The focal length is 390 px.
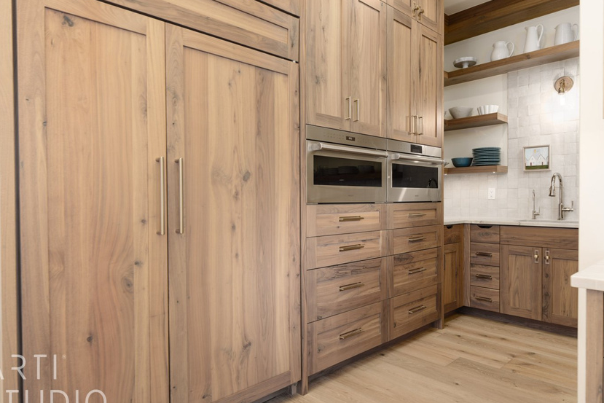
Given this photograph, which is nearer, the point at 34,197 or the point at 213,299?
the point at 34,197

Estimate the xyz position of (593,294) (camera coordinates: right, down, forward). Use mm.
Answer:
(800, 256, 1016)

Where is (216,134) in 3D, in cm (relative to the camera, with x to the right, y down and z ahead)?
(-37, -29, 171)

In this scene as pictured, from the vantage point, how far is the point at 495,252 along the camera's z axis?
3.27 meters

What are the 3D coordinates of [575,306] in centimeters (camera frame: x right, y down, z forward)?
(208, 80, 282)

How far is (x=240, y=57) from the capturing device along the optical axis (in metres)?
1.79

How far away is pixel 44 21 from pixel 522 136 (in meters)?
3.73

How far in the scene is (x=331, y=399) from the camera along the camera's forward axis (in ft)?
6.75

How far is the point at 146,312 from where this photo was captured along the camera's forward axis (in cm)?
152

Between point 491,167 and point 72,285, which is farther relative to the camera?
point 491,167

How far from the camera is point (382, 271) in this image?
2.57 m

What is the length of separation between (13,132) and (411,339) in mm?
2703

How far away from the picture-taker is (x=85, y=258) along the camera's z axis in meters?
1.38

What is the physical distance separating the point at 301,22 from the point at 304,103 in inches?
16.8

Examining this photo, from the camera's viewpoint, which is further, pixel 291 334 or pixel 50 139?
pixel 291 334

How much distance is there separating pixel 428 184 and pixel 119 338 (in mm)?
2357

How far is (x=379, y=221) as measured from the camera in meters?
2.53

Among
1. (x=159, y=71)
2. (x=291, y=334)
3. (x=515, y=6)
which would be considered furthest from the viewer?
(x=515, y=6)

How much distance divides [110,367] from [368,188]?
166 centimetres

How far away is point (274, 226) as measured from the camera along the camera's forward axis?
195 cm

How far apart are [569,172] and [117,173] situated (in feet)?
11.7

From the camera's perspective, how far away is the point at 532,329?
3.09 meters

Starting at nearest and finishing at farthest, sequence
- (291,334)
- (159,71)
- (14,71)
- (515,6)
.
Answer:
(14,71) → (159,71) → (291,334) → (515,6)
